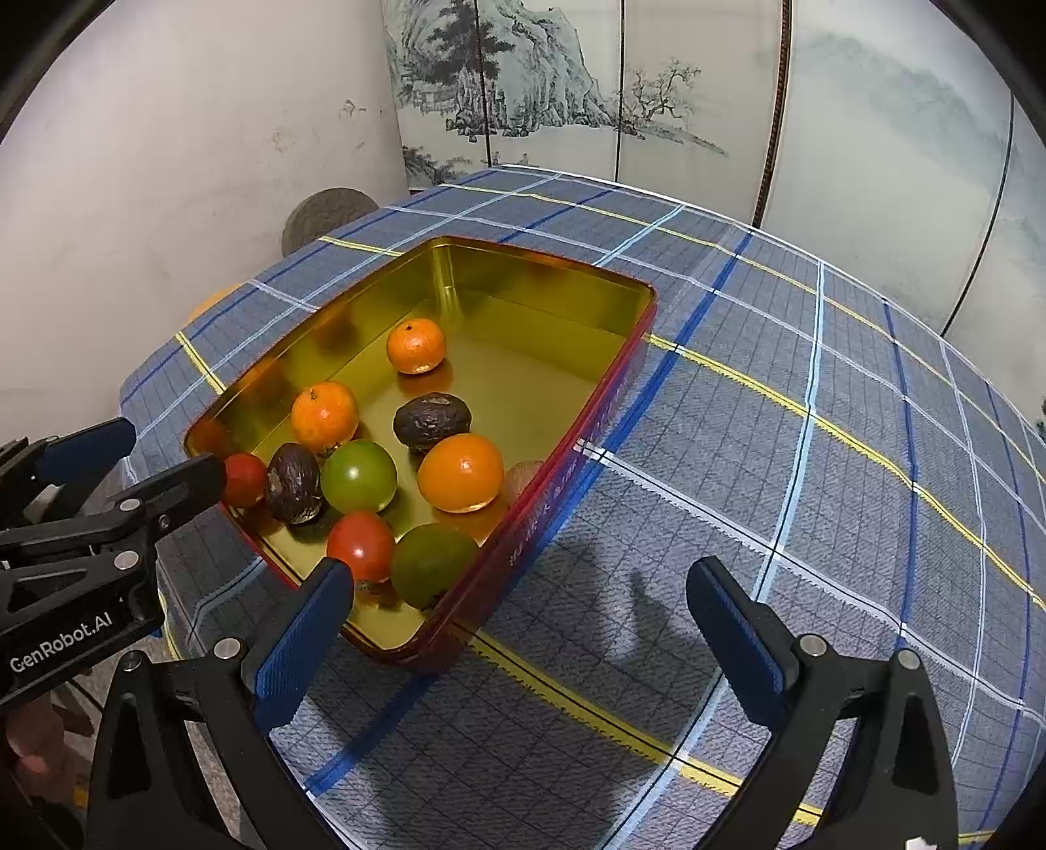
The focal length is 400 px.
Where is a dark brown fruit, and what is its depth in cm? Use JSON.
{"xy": [430, 417], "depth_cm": 18.9}
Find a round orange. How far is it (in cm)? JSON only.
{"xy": [459, 473], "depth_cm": 16.7}
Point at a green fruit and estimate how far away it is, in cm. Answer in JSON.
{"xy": [430, 559], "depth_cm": 14.1}
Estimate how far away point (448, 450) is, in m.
0.171
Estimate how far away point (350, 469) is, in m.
0.167
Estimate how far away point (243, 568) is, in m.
0.168
